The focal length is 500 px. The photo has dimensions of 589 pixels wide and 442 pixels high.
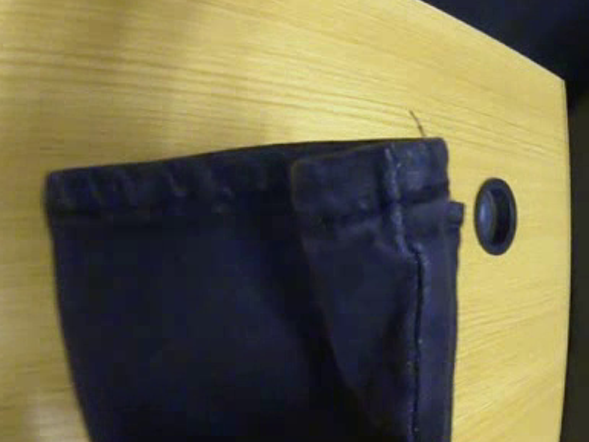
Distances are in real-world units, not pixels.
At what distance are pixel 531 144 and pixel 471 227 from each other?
121 mm

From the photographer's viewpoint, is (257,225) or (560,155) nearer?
(257,225)

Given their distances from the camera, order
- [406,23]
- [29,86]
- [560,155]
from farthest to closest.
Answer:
[560,155] → [406,23] → [29,86]

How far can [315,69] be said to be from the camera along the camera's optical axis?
0.22 meters

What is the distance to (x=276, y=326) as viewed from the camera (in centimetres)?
15.3

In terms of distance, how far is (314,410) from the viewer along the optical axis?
0.15 meters

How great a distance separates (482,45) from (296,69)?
0.589 ft

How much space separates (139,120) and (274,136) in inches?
2.36

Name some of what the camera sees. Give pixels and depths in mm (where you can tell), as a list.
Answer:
- jeans [247,314]: 154 mm
- cuffs [308,176]

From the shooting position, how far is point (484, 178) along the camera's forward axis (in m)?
0.30

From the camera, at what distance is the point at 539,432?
0.35m

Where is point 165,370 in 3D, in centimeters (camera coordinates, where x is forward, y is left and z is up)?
(15.3, 4.5, -5.4)

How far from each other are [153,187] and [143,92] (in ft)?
0.15

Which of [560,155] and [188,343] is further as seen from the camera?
[560,155]

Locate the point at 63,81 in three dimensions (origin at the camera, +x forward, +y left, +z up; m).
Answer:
(0.149, 0.082, 0.054)

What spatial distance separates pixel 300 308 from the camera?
15.1cm

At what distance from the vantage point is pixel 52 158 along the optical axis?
148mm

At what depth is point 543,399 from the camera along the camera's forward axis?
1.175ft
